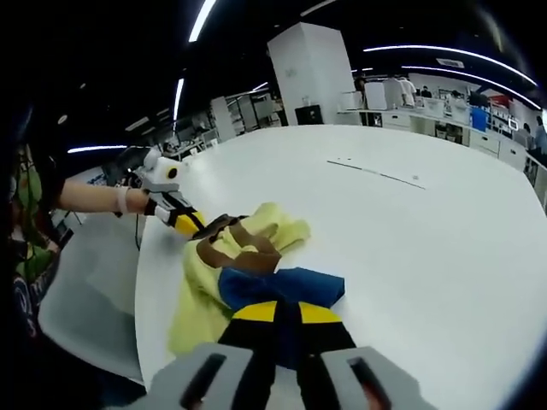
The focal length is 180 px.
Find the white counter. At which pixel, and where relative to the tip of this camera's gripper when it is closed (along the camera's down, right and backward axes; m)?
(426, 248), offset (-0.015, 0.175, -0.051)

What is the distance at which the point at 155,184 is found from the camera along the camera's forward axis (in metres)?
0.271

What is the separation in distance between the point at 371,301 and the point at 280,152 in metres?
0.648

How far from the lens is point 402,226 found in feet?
0.729

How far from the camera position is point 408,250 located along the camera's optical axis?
0.188 metres

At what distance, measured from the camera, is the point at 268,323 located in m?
0.082

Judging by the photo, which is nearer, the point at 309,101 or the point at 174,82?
the point at 309,101

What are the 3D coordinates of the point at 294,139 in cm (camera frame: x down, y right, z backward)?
(-39.9, 5.4, -86.3)

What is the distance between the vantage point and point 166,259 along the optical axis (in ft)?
0.953

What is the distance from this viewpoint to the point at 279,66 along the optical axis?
8.000ft

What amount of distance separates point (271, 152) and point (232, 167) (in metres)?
0.178

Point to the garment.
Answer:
(282,285)

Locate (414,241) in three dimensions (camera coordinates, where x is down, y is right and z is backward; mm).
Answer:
(32, 176, -195)

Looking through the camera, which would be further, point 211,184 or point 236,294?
point 211,184

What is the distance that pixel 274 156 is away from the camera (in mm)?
659

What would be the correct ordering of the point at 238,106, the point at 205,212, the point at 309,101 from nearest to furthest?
the point at 205,212 < the point at 309,101 < the point at 238,106

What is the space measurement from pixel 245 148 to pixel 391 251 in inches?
38.32

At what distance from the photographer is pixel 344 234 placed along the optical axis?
0.797 feet

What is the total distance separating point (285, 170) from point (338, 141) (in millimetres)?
325
